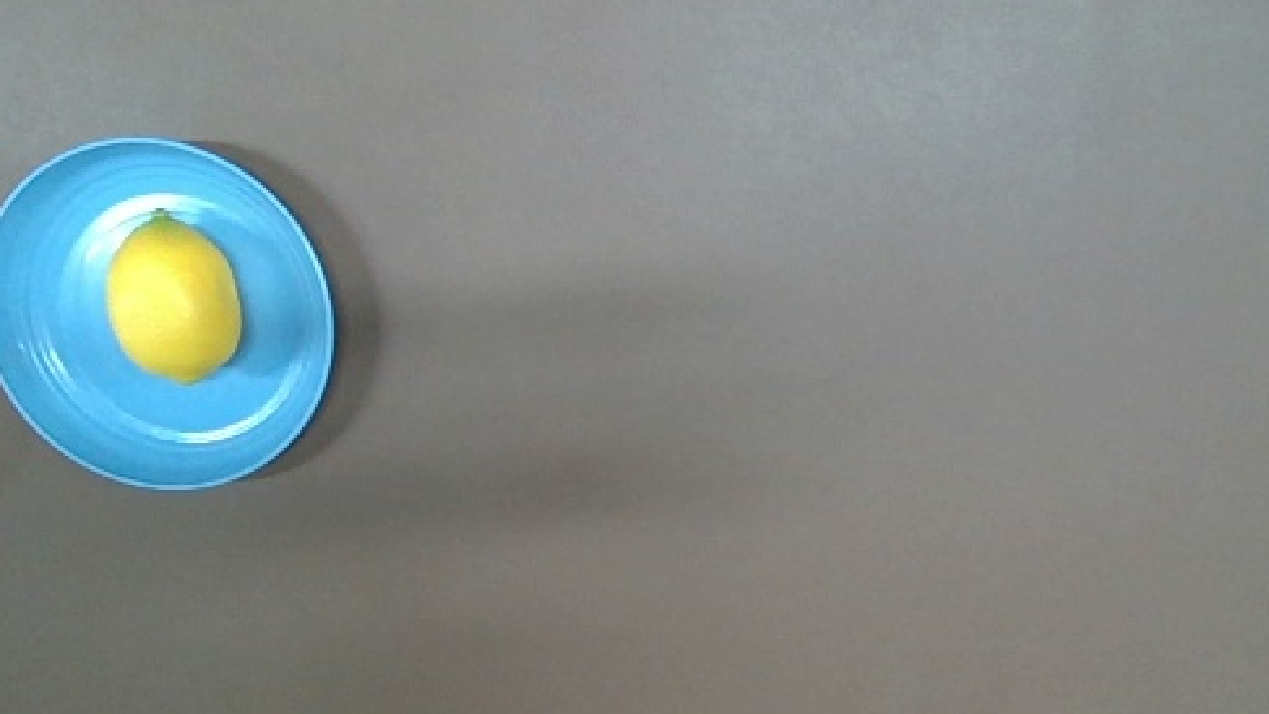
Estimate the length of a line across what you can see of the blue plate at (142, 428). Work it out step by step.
Real size ≈ 19.5 cm
Opposite edges: (155, 139), (155, 485)
Size in pixels = 485 − 139 = 346 px
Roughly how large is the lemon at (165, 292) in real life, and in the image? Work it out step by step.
Real size ≈ 7.8 cm
Opposite edges: (125, 240), (221, 363)
Size in pixels = √((221 − 125)² + (363 − 240)²) = 156 px
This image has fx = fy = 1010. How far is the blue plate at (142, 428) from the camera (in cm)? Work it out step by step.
Distance = focal length × real size ÷ size in pixels = 1010 × 19.5 ÷ 346 = 56.9 cm
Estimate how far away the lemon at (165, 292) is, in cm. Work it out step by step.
Distance = focal length × real size ÷ size in pixels = 1010 × 7.8 ÷ 156 = 50.5 cm
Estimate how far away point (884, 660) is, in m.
0.617
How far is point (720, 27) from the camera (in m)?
0.542
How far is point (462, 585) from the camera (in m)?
0.610
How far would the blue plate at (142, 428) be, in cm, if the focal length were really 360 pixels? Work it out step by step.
Distance = focal length × real size ÷ size in pixels = 360 × 19.5 ÷ 346 = 20.3 cm
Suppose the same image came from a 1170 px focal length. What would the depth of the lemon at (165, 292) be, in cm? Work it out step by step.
Distance = focal length × real size ÷ size in pixels = 1170 × 7.8 ÷ 156 = 58.5 cm
